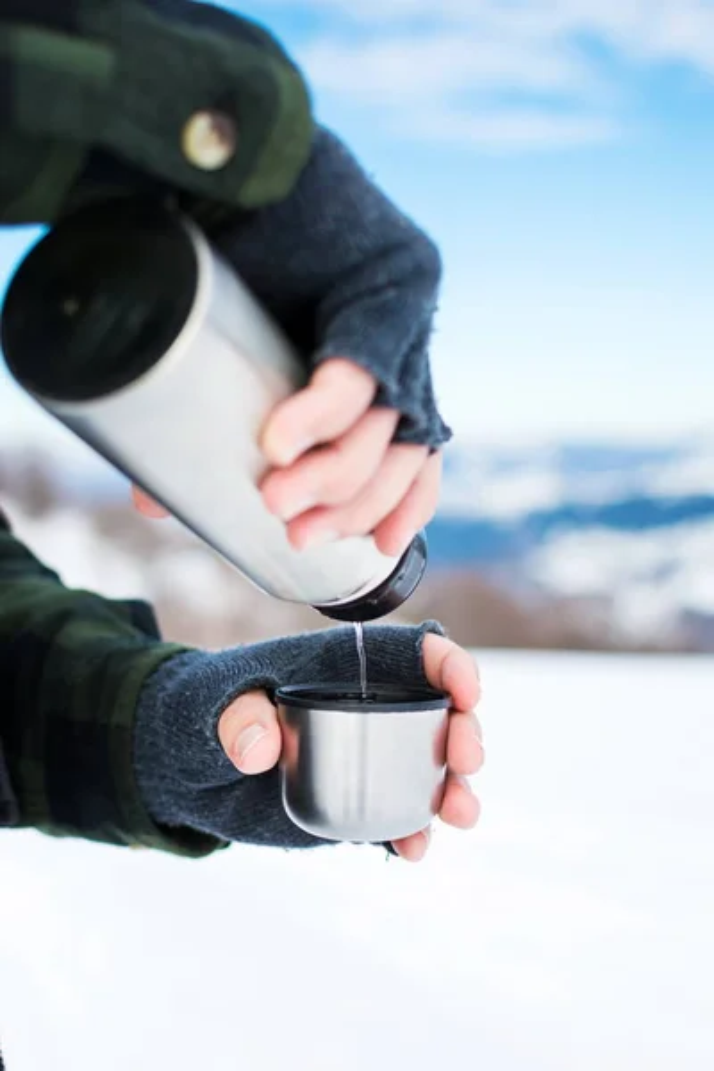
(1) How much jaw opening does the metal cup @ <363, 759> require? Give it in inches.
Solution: Roughly 2.9 inches
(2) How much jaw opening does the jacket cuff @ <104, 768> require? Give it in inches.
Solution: Roughly 4.5 inches
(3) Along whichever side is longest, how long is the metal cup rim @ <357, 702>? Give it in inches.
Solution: Roughly 3.3 inches
